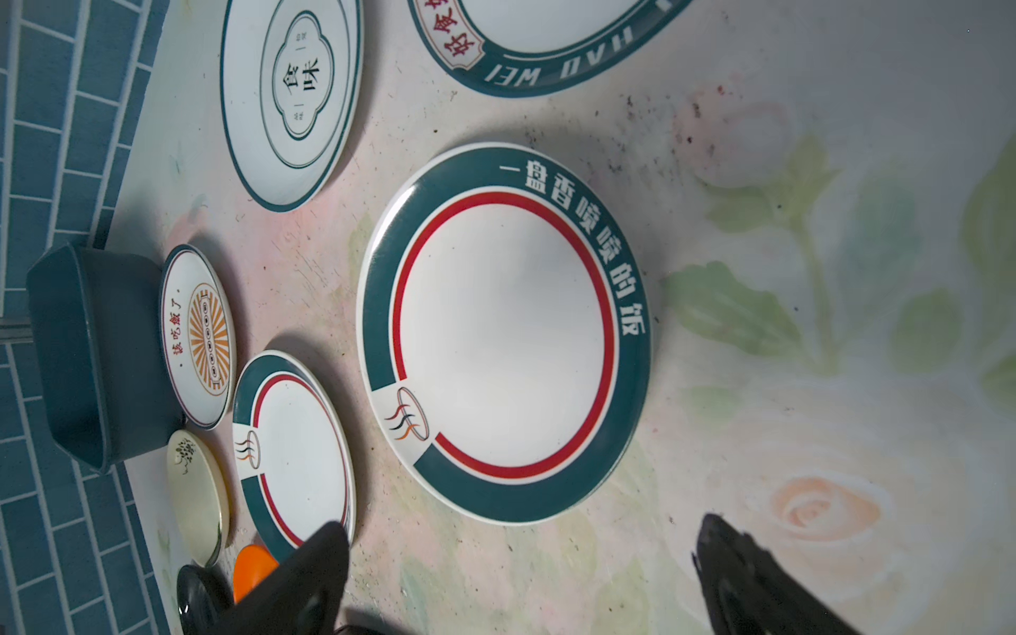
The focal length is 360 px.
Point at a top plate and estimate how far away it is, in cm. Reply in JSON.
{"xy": [524, 47], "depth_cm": 17.0}
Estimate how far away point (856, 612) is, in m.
0.131
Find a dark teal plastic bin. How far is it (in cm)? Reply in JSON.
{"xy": [114, 415], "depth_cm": 38.8}
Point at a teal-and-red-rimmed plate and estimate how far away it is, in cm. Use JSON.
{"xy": [502, 309], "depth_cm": 20.0}
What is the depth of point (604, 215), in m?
0.146
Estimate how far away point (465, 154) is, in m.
0.179
